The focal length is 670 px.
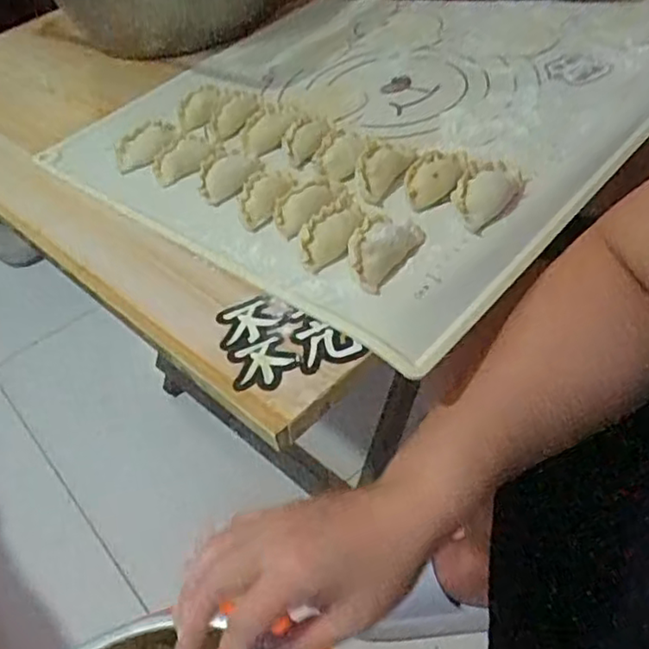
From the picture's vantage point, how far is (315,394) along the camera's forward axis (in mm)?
349

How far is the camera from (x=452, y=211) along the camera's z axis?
433 millimetres

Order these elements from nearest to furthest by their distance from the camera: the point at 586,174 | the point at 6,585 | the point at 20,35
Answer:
the point at 586,174 → the point at 20,35 → the point at 6,585

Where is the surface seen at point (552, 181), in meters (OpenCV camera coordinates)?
(0.152, -0.095, 0.447)

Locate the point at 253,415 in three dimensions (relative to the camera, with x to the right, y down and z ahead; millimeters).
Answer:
(-36, 46, 344)

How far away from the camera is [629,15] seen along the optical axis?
0.58 metres

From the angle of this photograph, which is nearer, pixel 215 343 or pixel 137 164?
pixel 215 343

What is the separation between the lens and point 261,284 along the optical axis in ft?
1.37

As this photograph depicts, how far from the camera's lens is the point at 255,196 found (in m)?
0.46

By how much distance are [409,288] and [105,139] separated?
33.7cm

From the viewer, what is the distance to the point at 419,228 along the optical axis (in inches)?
16.48

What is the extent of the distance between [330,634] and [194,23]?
0.62 metres

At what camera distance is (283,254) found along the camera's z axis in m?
0.43

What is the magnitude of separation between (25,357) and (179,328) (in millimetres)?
899

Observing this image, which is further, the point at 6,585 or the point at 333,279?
the point at 6,585

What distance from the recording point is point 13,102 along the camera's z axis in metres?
0.69

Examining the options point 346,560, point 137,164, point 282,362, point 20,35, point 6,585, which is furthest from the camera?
point 6,585

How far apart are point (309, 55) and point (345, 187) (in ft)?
0.78

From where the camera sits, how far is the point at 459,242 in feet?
1.35

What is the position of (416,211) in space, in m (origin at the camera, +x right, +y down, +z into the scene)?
(0.059, -0.073, 0.435)

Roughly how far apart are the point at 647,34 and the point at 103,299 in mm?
485

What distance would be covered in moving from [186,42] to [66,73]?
13.5 cm

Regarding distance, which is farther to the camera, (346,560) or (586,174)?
(586,174)
